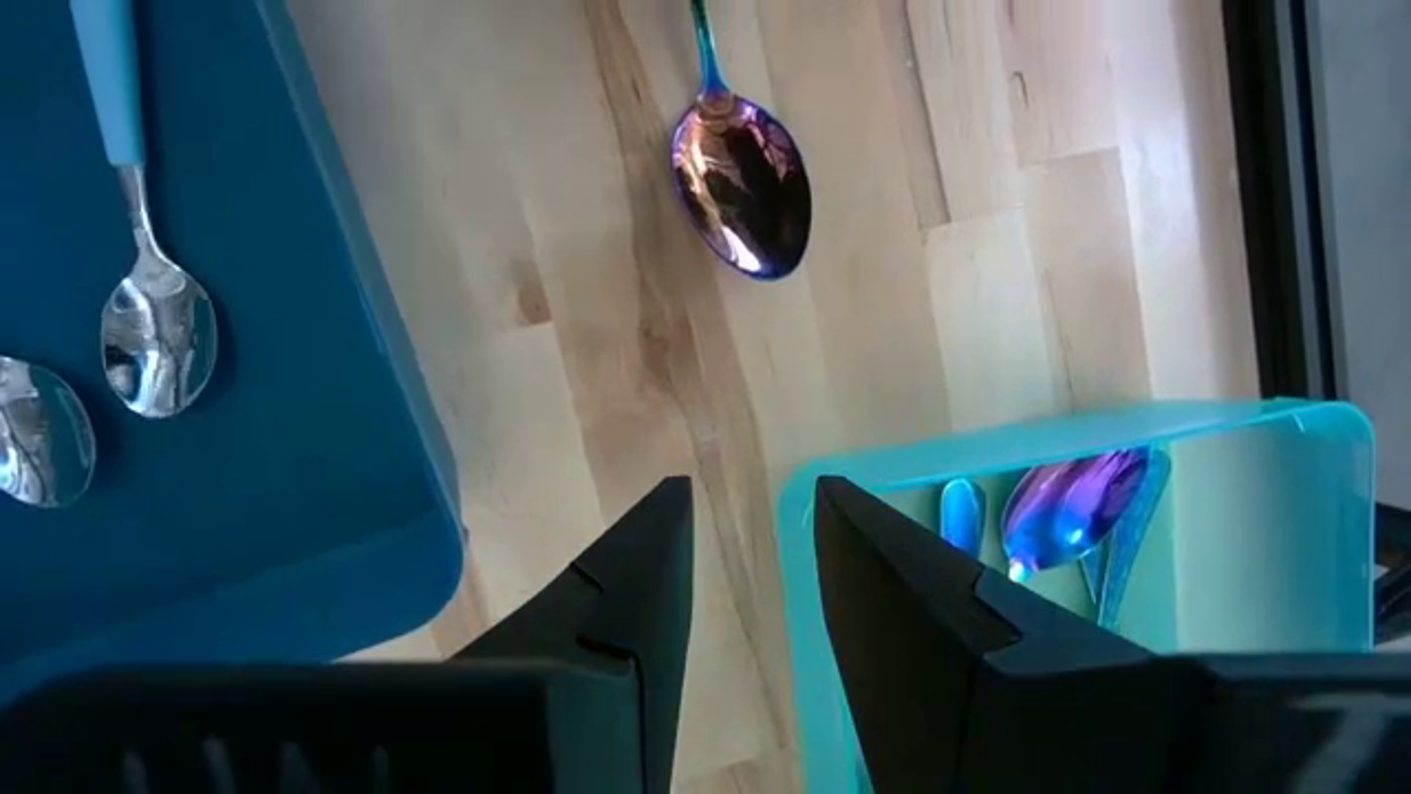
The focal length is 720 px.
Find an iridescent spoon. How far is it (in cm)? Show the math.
Position in the image: (737, 164)
Edge pixels: (675, 180), (771, 117)
Size in pixels = √((771 − 675)² + (180 − 117)²) = 115 px
Physical size ≈ 3.6 cm
Depth = focal length × physical size ÷ size in pixels = 720 × 3.6 ÷ 115 = 22.5 cm
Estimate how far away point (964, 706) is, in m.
0.063
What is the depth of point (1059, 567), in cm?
28.3
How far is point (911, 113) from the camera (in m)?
0.250
